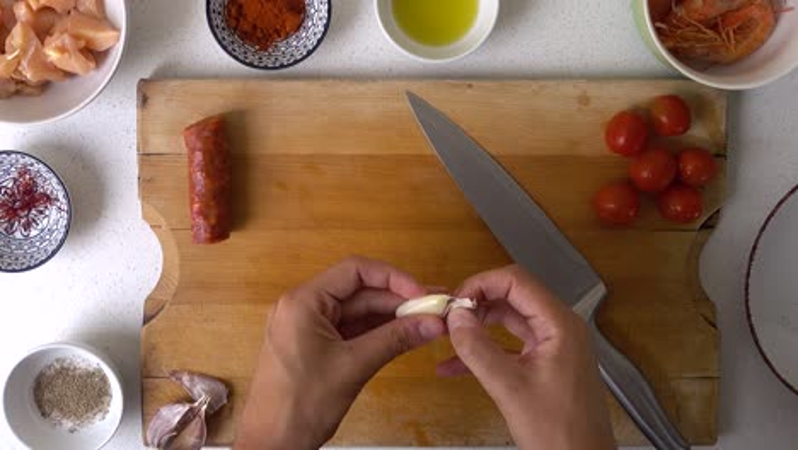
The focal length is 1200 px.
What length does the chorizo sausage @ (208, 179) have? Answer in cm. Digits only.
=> 8.3
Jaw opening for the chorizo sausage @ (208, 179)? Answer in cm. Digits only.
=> 2.6
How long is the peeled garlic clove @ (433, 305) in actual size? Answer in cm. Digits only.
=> 4.7
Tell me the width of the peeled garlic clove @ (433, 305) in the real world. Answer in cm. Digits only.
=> 1.1
